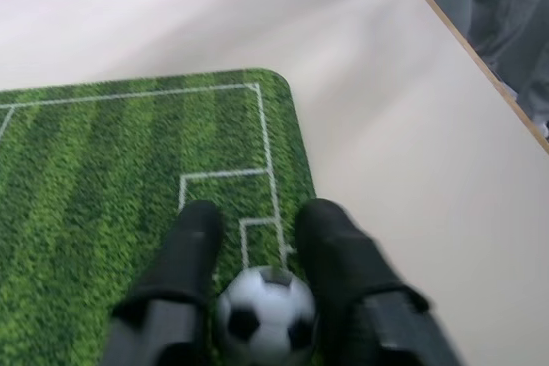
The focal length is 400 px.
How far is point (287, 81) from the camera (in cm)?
17.0
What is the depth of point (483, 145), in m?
0.138
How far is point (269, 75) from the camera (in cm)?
17.4
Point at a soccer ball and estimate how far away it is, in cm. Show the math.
Position in the image: (265, 314)
Endpoints: (216, 325), (315, 325)
Apparent span = 315 − 216 = 99 px
True span ≈ 2.0 cm
Distance from the camera = focal length × true span ÷ apparent span = 400 × 2.0 ÷ 99 = 8.1 cm
